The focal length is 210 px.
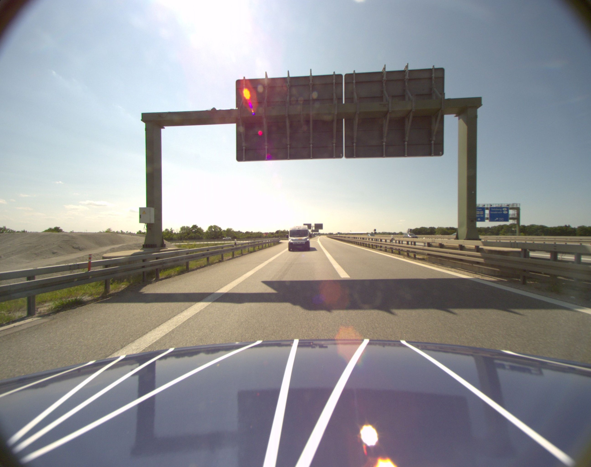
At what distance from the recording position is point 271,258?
14387 millimetres

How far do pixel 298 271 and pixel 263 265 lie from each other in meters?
2.82

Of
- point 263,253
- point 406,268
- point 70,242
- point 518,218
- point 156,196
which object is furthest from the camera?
point 518,218

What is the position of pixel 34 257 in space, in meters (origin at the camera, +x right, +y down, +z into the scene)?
(-46.34, 3.85, 36.62)

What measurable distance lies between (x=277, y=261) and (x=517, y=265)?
33.6ft

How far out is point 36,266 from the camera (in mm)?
31070

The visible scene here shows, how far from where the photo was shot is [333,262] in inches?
455

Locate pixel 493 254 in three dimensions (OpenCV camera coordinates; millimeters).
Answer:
(6808, 658, 7198)

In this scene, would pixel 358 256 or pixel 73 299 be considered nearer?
pixel 73 299

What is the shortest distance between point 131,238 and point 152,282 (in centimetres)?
6617

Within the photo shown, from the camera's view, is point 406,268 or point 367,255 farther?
point 367,255

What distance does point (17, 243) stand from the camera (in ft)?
137

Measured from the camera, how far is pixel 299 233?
73.4 feet

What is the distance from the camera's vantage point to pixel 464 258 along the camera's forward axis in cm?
777

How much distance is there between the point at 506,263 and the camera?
6.03 meters

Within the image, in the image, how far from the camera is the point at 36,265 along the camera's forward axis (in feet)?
104

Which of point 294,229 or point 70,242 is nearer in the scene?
point 294,229

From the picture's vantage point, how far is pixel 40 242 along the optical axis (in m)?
41.6

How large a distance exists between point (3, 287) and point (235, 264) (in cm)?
826

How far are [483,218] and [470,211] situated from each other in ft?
224

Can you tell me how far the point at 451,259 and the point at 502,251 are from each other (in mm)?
2056

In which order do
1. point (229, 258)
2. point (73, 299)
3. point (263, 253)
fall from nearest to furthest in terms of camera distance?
point (73, 299) < point (229, 258) < point (263, 253)

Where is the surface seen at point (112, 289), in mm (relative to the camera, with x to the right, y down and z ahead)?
(-6107, 1754, 6863)
